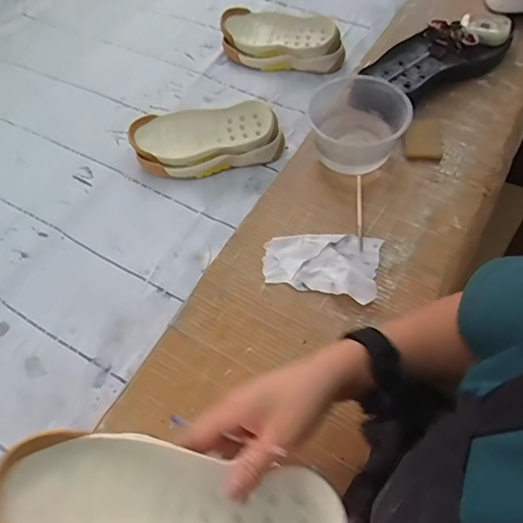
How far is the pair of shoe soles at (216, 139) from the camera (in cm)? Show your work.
Edge pixels: (134, 151), (281, 130)
Real span ≈ 22.8 cm
Apparent span = sqrt((281 - 134)^2 + (151 - 130)^2) = 148 px
Focal length ≈ 450 px
Depth = focal length * real span / apparent span = 450 * 22.8 / 148 = 69.3 cm
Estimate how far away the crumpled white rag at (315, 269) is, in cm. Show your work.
Edge pixels: (264, 253), (376, 273)
Real span ≈ 14.0 cm
Apparent span = sqrt((376 - 264)^2 + (273 - 253)^2) = 114 px
Depth = focal length * real span / apparent span = 450 * 14.0 / 114 = 55.3 cm
